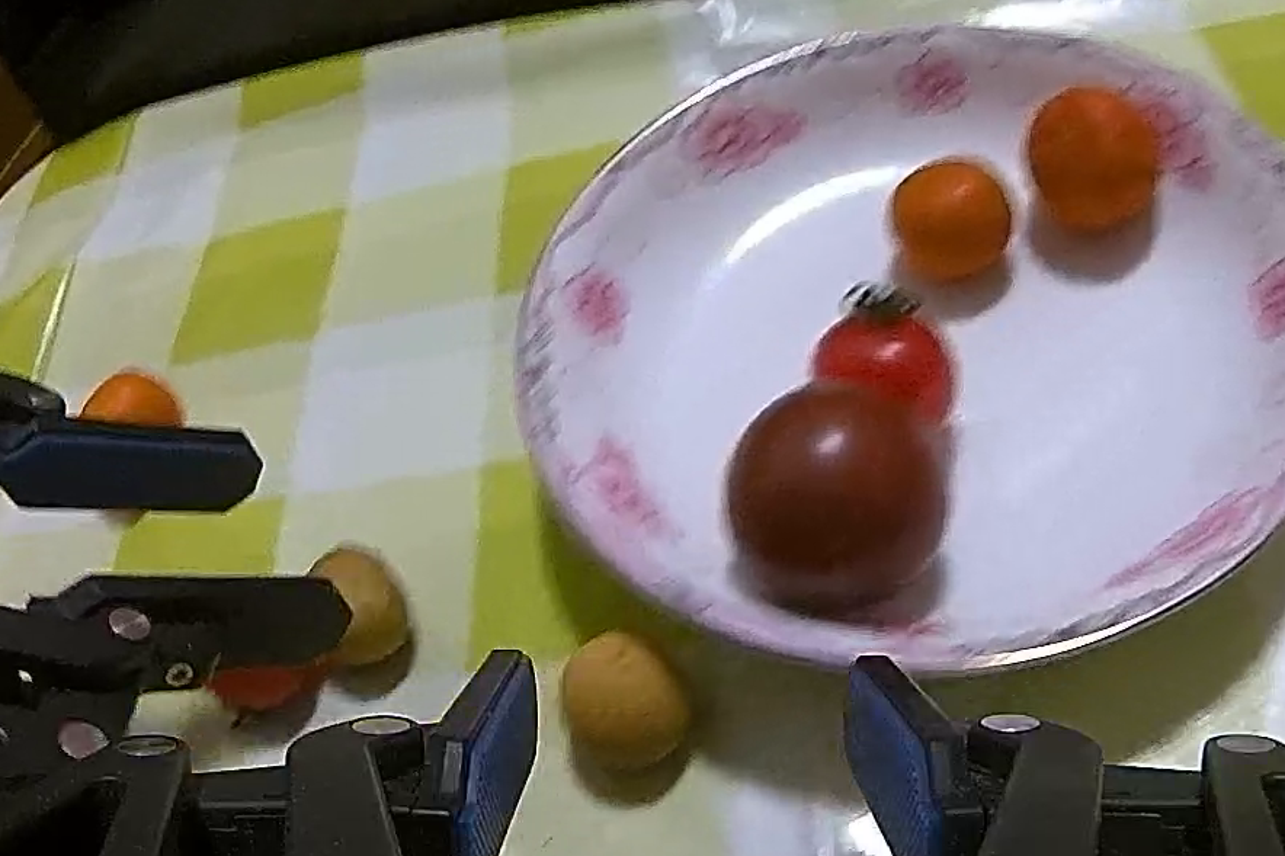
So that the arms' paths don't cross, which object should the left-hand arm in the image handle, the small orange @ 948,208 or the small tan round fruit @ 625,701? the small tan round fruit
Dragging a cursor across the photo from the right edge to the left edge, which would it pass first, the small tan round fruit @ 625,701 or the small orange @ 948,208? the small orange
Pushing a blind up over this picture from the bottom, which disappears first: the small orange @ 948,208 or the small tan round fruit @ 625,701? the small tan round fruit
